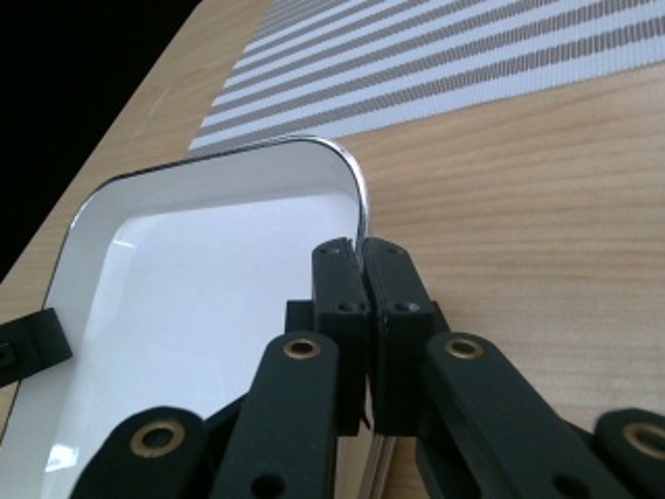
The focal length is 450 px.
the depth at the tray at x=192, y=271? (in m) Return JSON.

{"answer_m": 0.188}

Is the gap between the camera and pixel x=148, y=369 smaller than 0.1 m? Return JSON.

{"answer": false}

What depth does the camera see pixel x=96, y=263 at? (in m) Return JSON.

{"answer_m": 0.207}

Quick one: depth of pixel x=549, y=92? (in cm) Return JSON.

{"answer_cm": 18.2}

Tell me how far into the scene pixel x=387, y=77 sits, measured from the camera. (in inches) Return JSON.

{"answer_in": 9.8}

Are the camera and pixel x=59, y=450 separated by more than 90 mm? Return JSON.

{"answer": true}

